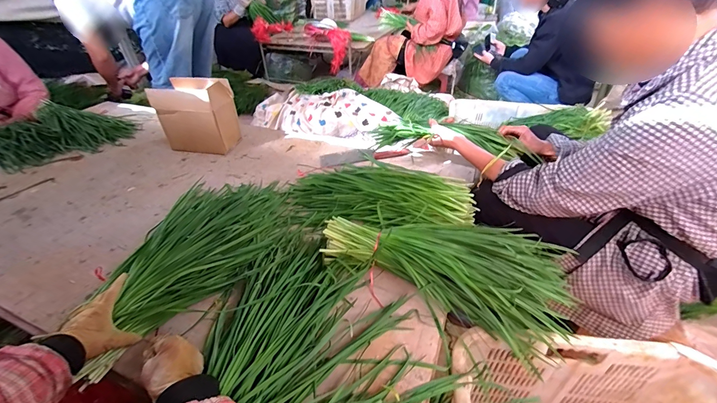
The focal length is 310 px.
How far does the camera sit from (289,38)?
2.360m

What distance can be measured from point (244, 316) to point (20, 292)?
521 mm

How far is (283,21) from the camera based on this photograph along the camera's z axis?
2.225 m

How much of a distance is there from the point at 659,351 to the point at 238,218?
866 millimetres

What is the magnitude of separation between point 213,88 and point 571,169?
1.048 meters

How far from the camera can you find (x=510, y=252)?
0.603 meters

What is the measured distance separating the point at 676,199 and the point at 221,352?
2.798 feet

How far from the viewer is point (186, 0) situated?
1416 millimetres

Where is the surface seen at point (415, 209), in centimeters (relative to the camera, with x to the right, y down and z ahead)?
(13.6, 1.9, 75.3)

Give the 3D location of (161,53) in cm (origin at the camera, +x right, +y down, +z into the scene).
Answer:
(-95.4, -72.1, 152.8)

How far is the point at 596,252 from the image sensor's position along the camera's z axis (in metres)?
0.699

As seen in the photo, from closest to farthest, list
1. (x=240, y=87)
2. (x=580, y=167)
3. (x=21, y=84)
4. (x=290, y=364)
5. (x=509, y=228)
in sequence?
(x=290, y=364)
(x=580, y=167)
(x=509, y=228)
(x=21, y=84)
(x=240, y=87)

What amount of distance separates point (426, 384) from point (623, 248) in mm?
527

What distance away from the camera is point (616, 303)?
690 millimetres

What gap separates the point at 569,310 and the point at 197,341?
0.818 m

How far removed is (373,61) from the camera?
2.211 metres

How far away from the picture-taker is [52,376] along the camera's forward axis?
413 millimetres

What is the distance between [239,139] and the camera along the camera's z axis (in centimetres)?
120.0

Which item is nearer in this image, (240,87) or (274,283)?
(274,283)

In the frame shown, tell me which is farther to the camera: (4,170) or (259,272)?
(4,170)

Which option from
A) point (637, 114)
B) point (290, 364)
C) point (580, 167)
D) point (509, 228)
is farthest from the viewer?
point (509, 228)

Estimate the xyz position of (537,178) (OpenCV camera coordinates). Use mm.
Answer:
(390, -49, 686)

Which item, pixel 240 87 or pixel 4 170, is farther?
pixel 240 87
